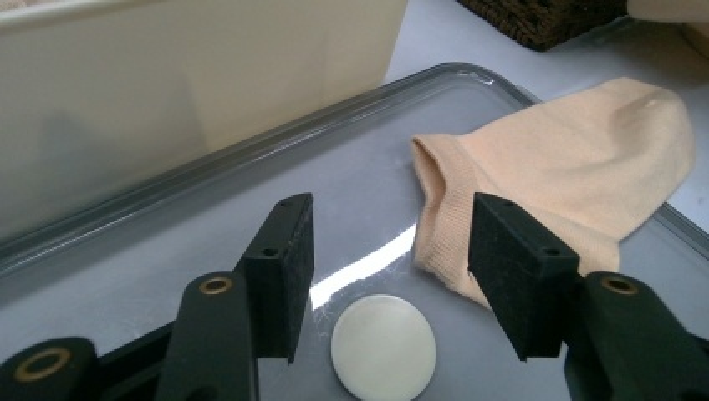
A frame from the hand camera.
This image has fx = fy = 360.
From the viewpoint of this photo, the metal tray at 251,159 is 16 centimetres away.
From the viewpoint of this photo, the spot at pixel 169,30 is 10 centimetres away.
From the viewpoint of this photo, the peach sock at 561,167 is 17 centimetres away.
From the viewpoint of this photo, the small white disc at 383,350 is 12 centimetres away.
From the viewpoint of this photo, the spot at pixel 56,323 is 12 centimetres away.
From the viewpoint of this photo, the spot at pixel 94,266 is 13 centimetres away.
